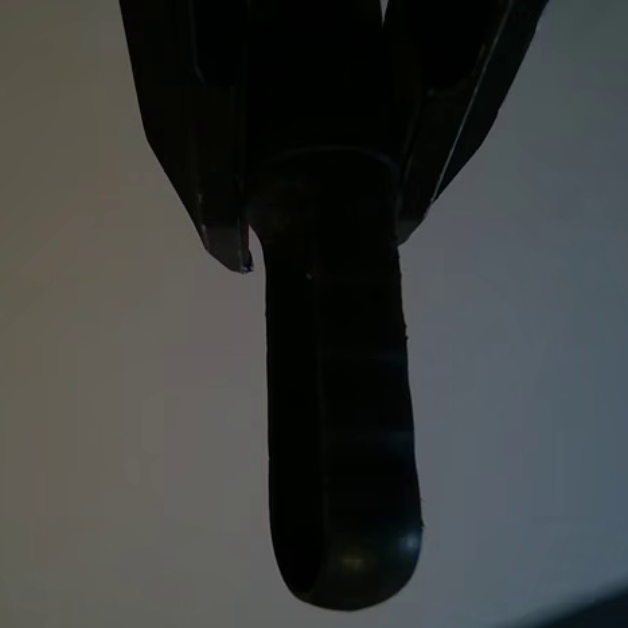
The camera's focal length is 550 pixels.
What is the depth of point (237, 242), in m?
0.08
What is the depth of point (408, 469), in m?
0.06
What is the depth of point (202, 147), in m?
0.07
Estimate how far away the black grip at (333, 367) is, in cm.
6.5
